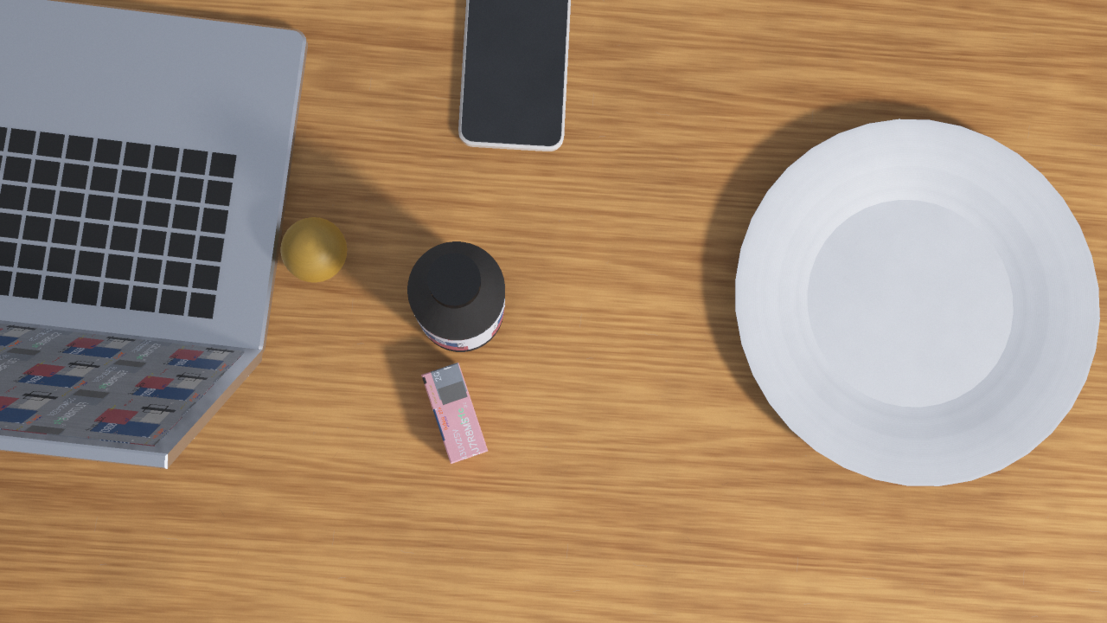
**i need the depth for the plate at column 917, row 302**
About 0.820 meters

**Guess how far the ball at column 313, row 249 is from the lens.**
About 0.765 meters

**Camera-to-box at column 454, row 413 range?**
About 0.773 meters

**farther from camera: the spot at pixel column 238, row 96 than the bottle at column 457, row 296?**
Yes

